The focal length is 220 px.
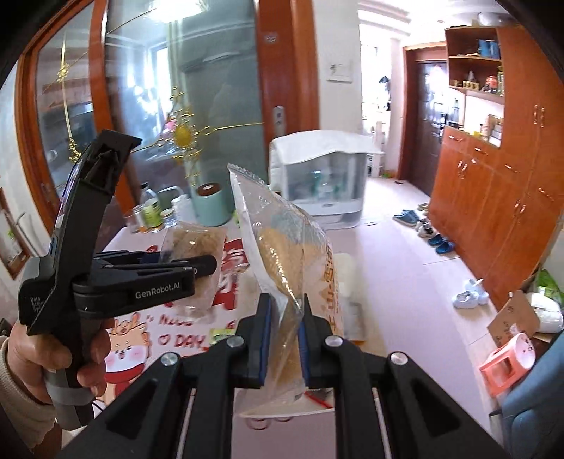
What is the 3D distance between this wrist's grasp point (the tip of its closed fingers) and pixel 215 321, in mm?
369

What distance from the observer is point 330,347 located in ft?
0.241

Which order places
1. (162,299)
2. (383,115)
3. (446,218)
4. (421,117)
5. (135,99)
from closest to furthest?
(162,299) → (135,99) → (446,218) → (421,117) → (383,115)

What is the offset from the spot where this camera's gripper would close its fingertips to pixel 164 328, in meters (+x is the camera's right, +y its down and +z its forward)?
(-0.274, 0.161, 0.288)

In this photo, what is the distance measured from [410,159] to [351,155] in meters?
2.905

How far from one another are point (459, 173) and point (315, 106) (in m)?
1.636

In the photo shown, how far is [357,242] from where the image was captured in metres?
0.623

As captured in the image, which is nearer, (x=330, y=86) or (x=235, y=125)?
(x=330, y=86)

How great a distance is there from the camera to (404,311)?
0.419 meters

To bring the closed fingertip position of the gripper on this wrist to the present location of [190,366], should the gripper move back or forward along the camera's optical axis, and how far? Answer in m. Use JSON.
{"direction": "back", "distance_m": 0.063}

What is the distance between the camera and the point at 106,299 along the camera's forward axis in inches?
2.98

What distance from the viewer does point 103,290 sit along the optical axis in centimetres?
7.6

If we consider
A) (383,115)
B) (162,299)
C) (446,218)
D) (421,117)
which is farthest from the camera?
(383,115)

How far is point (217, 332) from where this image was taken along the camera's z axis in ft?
1.303

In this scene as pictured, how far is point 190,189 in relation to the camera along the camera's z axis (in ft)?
2.516

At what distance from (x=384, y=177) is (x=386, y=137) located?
24.61 inches

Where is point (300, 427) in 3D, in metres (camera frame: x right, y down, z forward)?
(0.030, 0.301, 0.256)

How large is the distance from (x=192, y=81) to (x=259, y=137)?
1.075ft

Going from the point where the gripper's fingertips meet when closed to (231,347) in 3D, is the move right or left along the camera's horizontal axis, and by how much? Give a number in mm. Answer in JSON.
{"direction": "left", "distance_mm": 21}

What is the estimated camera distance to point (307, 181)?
23.20 inches

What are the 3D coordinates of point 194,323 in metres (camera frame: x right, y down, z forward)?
(-0.198, 0.180, 0.432)

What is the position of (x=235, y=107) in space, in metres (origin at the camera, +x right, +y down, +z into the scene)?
(-0.158, -0.452, 0.609)

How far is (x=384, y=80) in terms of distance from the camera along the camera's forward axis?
2.148 m

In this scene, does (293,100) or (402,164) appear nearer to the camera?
(293,100)

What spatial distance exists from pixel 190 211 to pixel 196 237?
598mm

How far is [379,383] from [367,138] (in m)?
0.641
